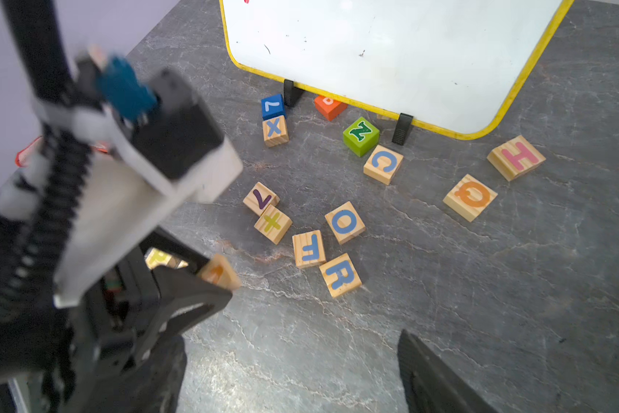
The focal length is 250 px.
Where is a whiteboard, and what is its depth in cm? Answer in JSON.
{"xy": [433, 58], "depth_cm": 21.7}
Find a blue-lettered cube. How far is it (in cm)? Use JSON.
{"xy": [272, 104], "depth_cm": 31.8}
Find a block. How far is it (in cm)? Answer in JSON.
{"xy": [470, 197], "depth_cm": 22.3}
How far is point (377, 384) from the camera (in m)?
0.203
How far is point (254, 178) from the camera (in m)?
0.305
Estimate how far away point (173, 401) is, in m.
0.088
